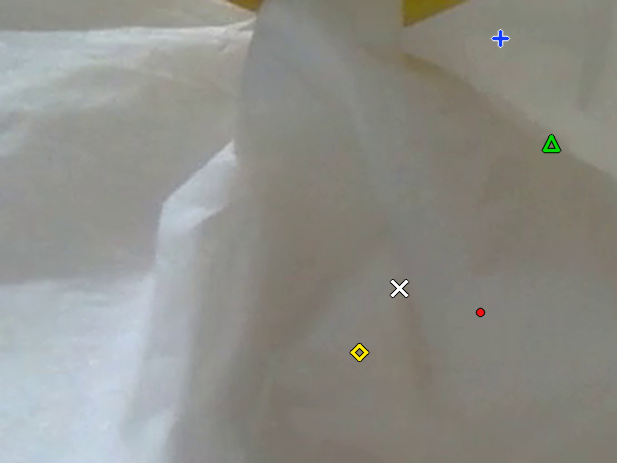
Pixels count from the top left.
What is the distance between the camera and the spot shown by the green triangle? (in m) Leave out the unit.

0.139

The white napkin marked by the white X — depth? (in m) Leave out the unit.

0.126

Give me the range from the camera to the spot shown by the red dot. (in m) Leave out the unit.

0.126

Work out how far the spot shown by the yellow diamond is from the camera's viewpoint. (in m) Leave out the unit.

0.126

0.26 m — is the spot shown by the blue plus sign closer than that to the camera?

Yes

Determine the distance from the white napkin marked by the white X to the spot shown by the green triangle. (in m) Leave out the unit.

0.036

